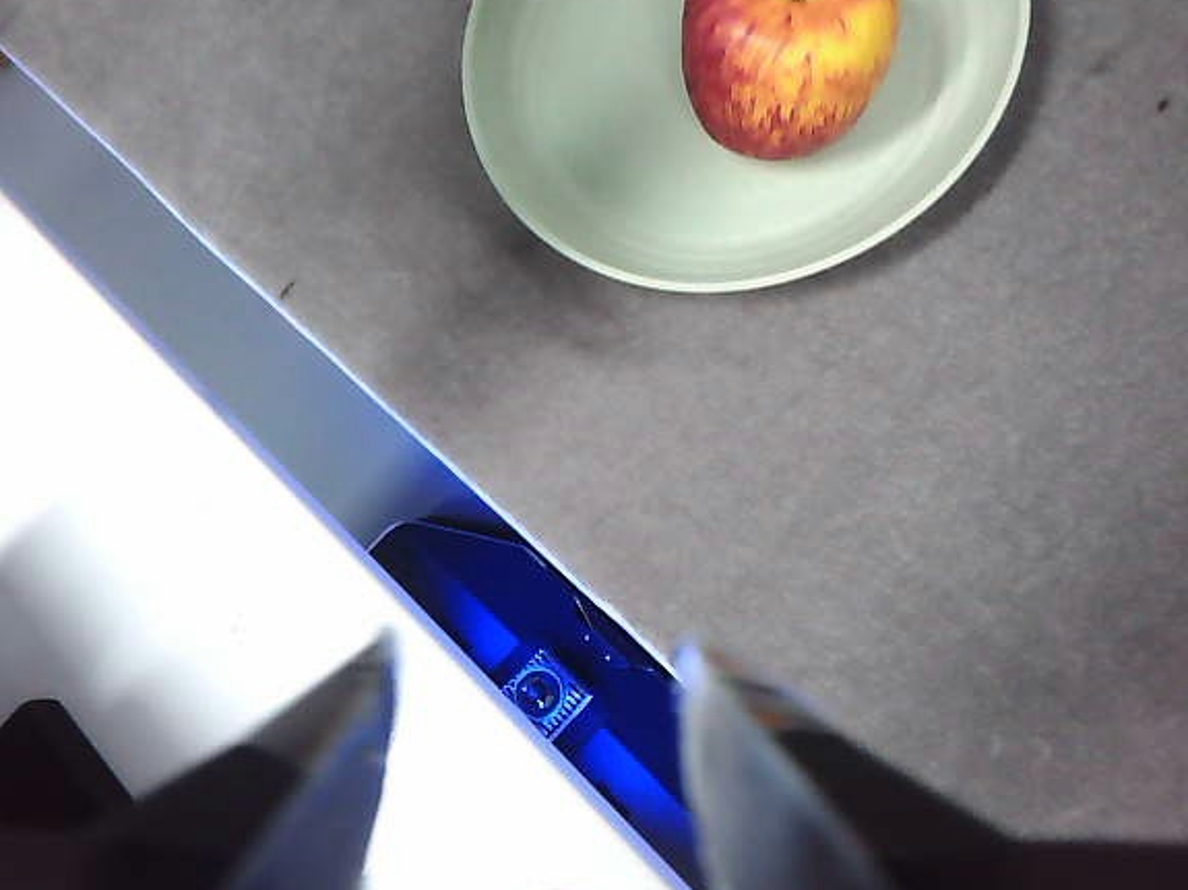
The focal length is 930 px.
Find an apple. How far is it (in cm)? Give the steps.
Location: (786, 62)
Edges: (684, 72), (885, 72)
Span in the image = 885 − 684 = 201 px
True span ≈ 6.3 cm
Distance = focal length × true span ÷ span in the image = 930 × 6.3 ÷ 201 = 29.1 cm
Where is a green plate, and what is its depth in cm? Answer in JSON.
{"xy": [594, 145], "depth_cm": 36.9}
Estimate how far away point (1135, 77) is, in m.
0.321
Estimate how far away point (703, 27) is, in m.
0.295
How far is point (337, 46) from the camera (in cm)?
40.8
